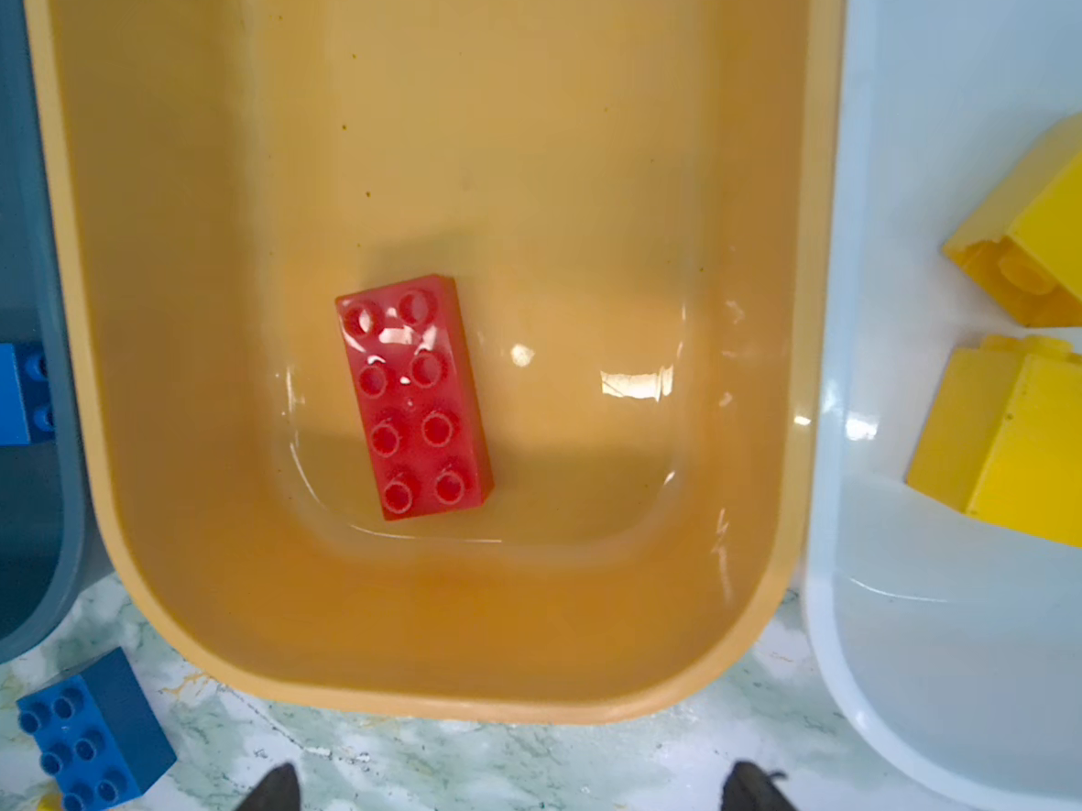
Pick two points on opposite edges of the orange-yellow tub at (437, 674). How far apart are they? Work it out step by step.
Actual span ≈ 16.1 cm
Edges: (70, 318), (821, 318)
Span in pixels = 821 − 70 = 751 px
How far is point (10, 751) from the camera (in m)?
0.249
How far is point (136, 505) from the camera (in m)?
0.153
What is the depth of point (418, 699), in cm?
14.5
